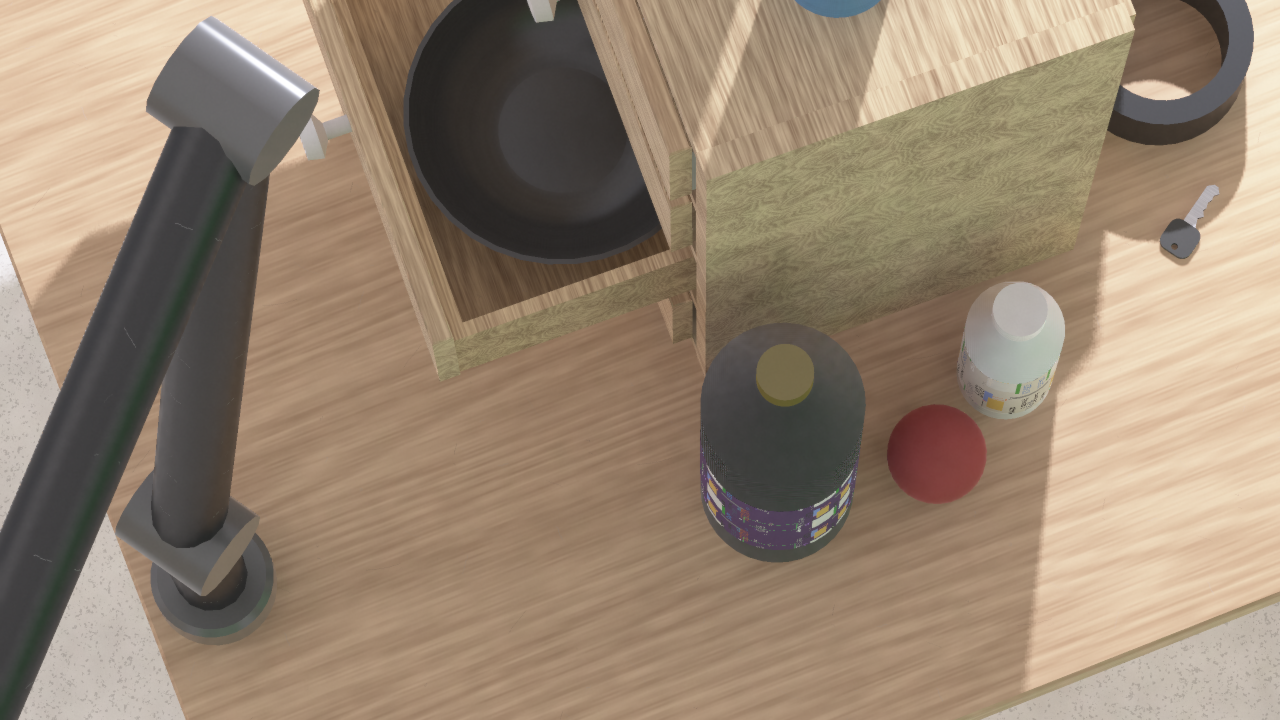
(1) How far away from the viewer does the spot at x=127, y=597 sit?
Solution: 3.89 m
(2) Does the spot at x=841, y=317 or the spot at x=1126, y=704 sit farther from the camera?
Solution: the spot at x=1126, y=704
(3) What's the z-distance of the spot at x=9, y=158 from the camera?
Solution: 3.26 m
(4) What is the distance between the bottle near x=1010, y=349 and the bowl near x=524, y=135, measured point to point?
Solution: 0.29 m
(5) What's the depth to the bowl near x=524, y=135?
Solution: 3.12 m
(6) Determine whether the spot at x=671, y=508 or the spot at x=1130, y=13 is closer to the camera.
Solution: the spot at x=1130, y=13
(7) The spot at x=1017, y=317 — depth?
Solution: 3.07 m
